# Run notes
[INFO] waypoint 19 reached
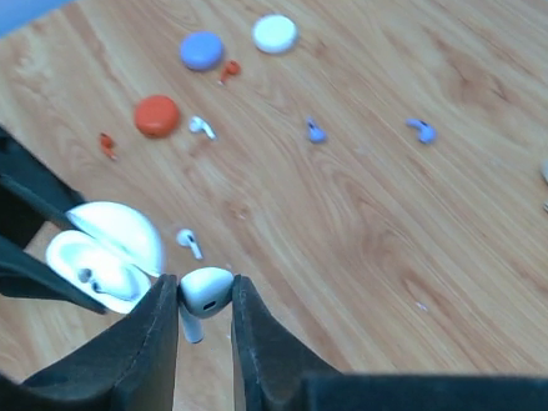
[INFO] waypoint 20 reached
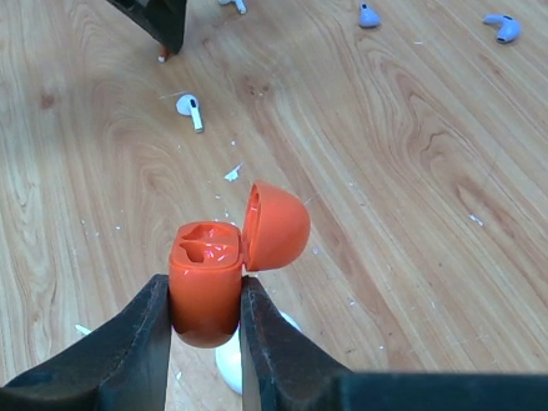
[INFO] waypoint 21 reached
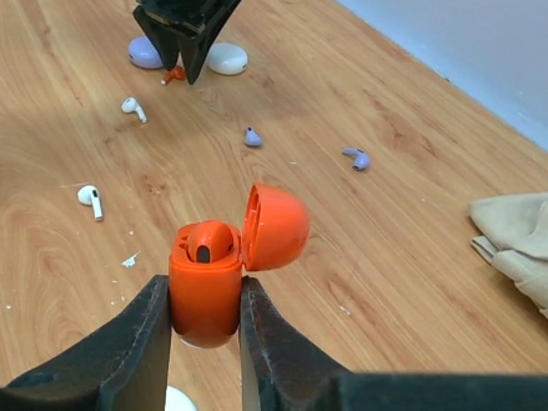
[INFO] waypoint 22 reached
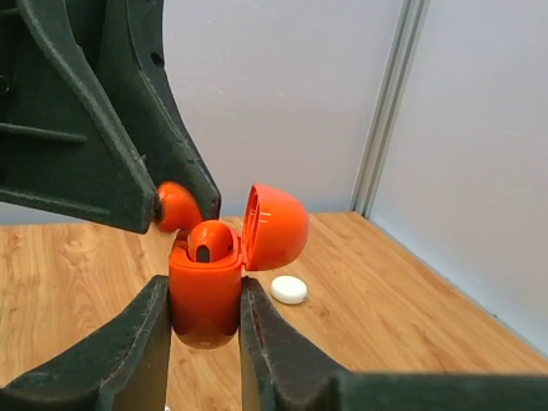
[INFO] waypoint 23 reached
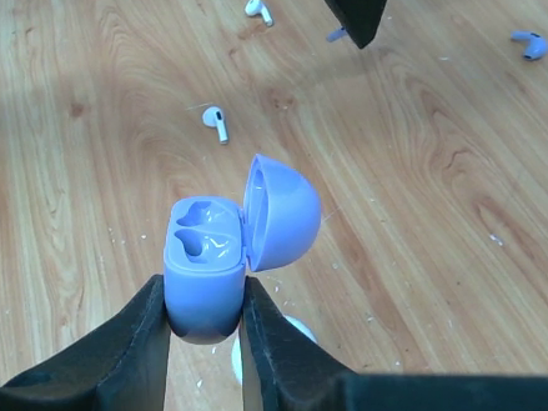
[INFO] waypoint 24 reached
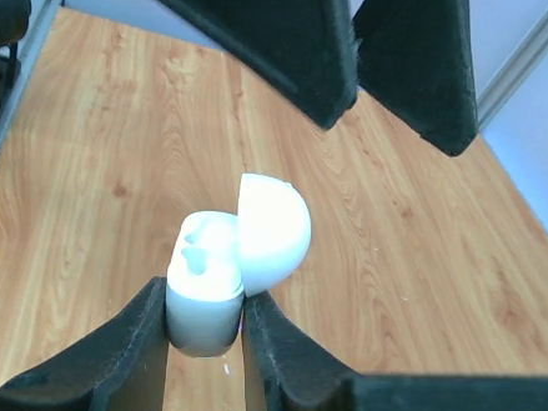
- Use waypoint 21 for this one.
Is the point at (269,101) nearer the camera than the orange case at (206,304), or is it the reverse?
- the orange case at (206,304)
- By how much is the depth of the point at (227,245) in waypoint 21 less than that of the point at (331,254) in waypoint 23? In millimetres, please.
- 184 mm
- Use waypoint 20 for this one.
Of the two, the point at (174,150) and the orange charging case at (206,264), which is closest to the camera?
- the orange charging case at (206,264)
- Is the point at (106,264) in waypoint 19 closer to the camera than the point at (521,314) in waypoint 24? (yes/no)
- yes
